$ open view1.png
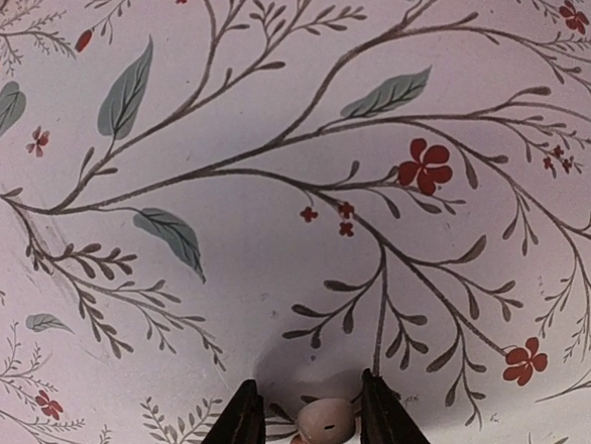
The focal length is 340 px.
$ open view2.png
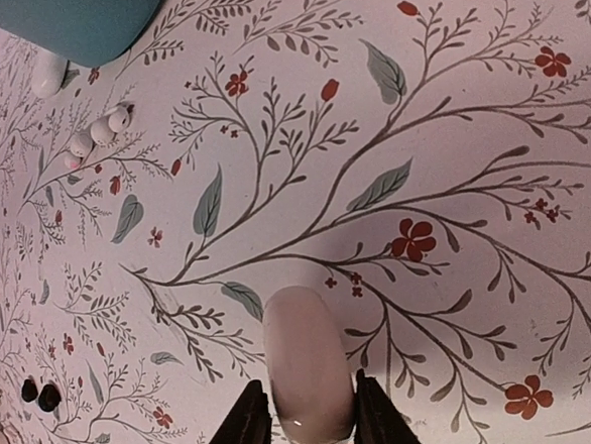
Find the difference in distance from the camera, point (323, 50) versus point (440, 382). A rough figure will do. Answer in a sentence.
How much farther point (323, 50) is than point (440, 382) from the camera: 0.03 metres.

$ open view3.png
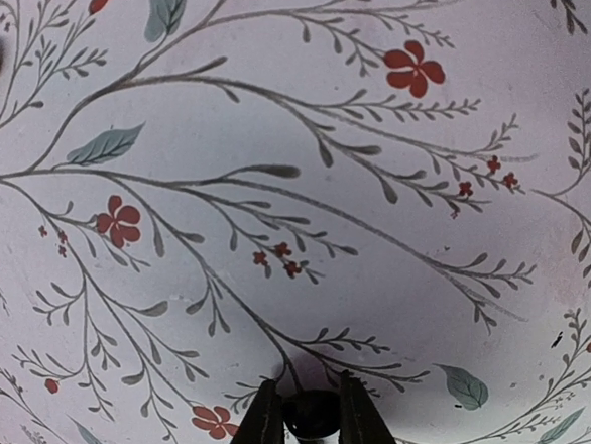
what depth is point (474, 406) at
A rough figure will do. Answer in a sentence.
Point (474, 406) has a depth from the camera of 0.09 metres.

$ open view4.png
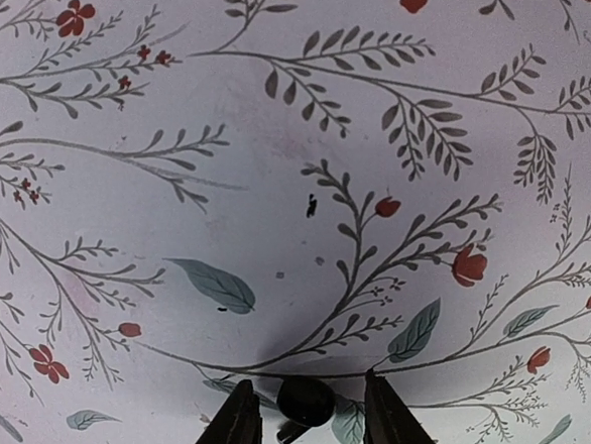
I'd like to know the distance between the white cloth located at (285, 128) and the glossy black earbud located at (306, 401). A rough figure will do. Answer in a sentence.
distance from the white cloth located at (285, 128) to the glossy black earbud located at (306, 401) is roughly 0.08 metres

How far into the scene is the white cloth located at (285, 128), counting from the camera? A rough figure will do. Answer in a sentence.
The distance from the camera to the white cloth located at (285, 128) is 0.09 metres.

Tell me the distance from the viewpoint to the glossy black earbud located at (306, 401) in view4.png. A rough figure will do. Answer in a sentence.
The glossy black earbud located at (306, 401) in view4.png lies at roughly 0.10 metres from the camera.

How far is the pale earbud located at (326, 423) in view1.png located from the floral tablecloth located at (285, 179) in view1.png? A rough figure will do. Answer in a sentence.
The 3D distance between the pale earbud located at (326, 423) in view1.png and the floral tablecloth located at (285, 179) in view1.png comes to 0.07 metres.

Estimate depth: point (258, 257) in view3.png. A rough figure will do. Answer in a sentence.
The depth at point (258, 257) in view3.png is 0.09 metres.

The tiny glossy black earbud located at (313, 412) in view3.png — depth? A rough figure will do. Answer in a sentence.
The distance between the lens and the tiny glossy black earbud located at (313, 412) in view3.png is 0.09 metres.

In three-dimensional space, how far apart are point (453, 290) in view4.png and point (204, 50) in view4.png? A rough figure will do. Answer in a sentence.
The direct distance between point (453, 290) in view4.png and point (204, 50) in view4.png works out to 0.10 metres.

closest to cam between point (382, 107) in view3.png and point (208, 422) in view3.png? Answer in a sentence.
Of point (382, 107) in view3.png and point (208, 422) in view3.png, the camera is closer to point (382, 107) in view3.png.

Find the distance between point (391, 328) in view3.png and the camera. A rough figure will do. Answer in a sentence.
The distance between the camera and point (391, 328) in view3.png comes out to 0.09 metres.

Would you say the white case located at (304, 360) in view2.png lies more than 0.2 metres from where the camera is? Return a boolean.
false

